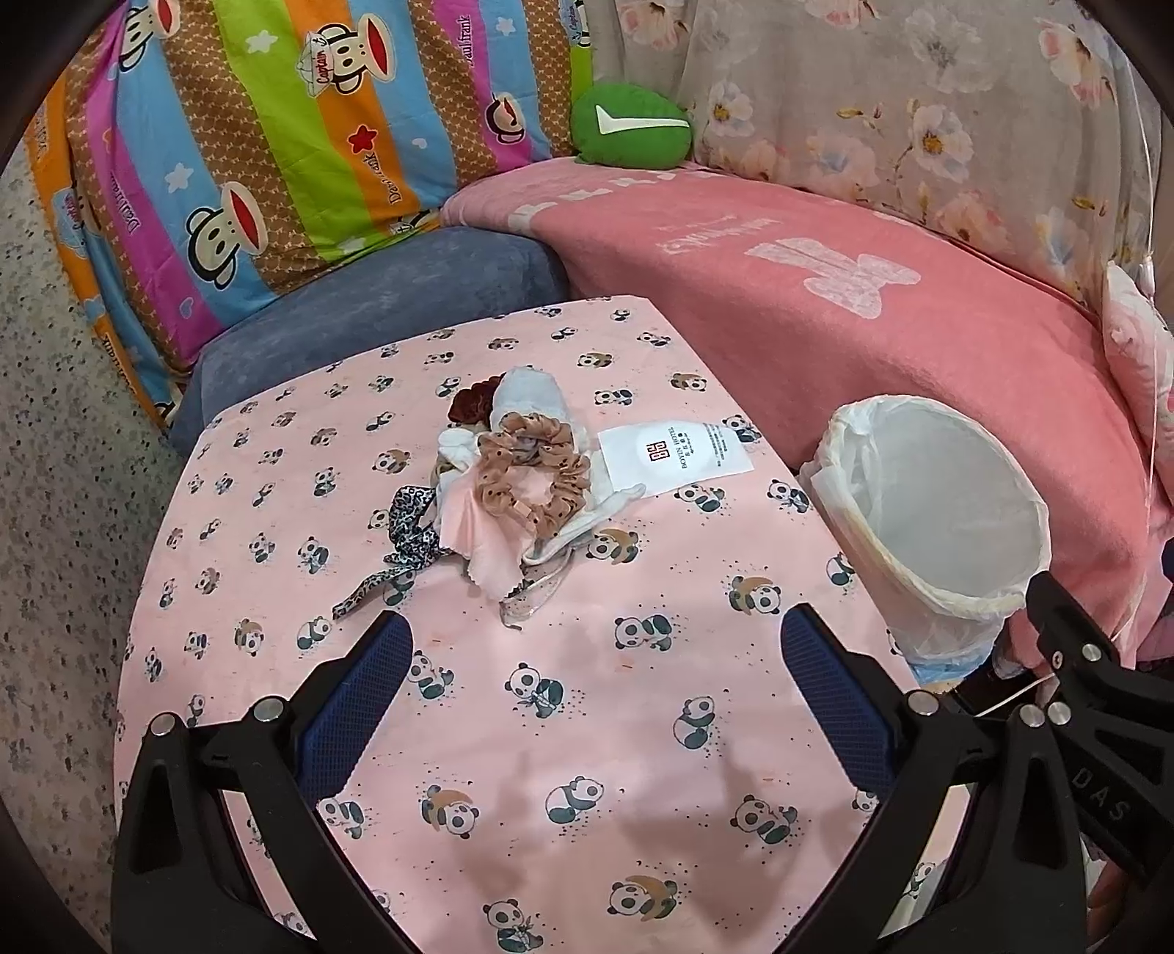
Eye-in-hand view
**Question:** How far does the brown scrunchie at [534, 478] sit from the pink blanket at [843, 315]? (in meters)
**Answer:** 0.399 meters.

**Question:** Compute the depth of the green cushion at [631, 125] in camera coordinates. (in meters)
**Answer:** 0.963 meters.

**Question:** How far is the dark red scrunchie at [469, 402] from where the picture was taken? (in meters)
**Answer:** 0.332 meters.

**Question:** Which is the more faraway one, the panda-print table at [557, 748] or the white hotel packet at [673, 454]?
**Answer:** The white hotel packet.

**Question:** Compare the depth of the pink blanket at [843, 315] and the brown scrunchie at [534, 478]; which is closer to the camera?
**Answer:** The brown scrunchie.

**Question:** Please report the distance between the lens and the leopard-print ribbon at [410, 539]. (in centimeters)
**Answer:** 29.5 centimeters.

